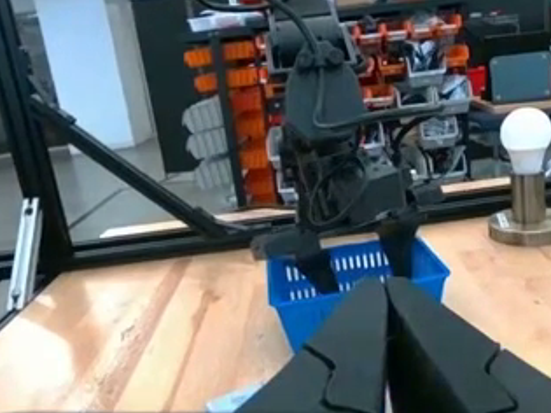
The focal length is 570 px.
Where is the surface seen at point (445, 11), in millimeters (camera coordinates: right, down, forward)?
(672, -770, 2178)

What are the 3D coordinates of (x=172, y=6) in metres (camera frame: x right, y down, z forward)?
(-0.712, -1.402, 4.031)

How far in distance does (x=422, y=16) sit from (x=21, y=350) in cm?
199.4

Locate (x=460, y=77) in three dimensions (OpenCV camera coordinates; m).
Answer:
(0.744, -0.514, 2.207)

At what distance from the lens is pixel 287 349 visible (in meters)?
0.497

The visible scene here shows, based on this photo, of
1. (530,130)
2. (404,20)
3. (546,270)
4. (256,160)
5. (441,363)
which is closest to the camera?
(441,363)

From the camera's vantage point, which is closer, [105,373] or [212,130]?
[105,373]

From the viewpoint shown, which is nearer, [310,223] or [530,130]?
[310,223]

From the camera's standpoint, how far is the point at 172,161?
4.222 metres

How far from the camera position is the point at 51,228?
78.1 cm

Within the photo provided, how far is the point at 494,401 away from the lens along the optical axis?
5.8 centimetres

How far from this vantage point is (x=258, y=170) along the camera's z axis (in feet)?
8.623

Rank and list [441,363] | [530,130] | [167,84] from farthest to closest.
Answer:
[167,84] > [530,130] > [441,363]

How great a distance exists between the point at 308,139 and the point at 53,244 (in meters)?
0.482

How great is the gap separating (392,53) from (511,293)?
185.0cm

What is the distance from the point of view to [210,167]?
2.872m

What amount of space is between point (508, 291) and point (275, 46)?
317 mm

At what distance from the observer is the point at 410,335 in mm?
79

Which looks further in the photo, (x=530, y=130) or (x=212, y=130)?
(x=212, y=130)

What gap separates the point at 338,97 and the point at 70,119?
44.9 cm

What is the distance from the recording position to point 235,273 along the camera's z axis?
2.258 feet

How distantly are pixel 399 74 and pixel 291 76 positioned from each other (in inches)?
75.07

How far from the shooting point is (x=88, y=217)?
142.55 inches
